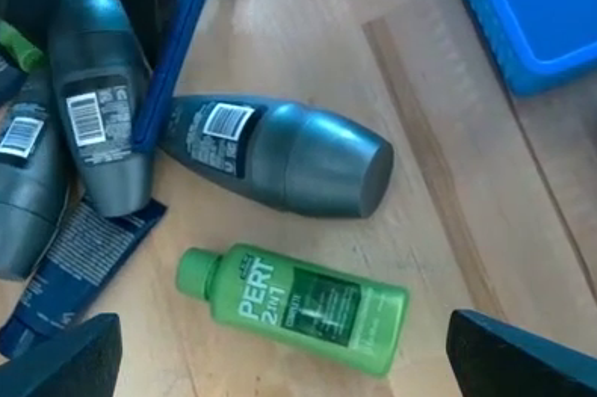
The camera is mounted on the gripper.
In the frame, the grey bottle @ (280, 151) relative to the blue basket @ (556, 29) is on the left.
The vertical direction in the image that takes the gripper away from the grey bottle @ (280, 151) is down.
To reach the green bottle @ (328, 311), the blue basket @ (556, 29) would have to move horizontally in the image, toward the left.
The green bottle @ (328, 311) is the target; the vertical direction the grey bottle @ (280, 151) needs to travel in the image is down.
The blue basket @ (556, 29) is the target; the vertical direction the green bottle @ (328, 311) needs to travel in the image is up.
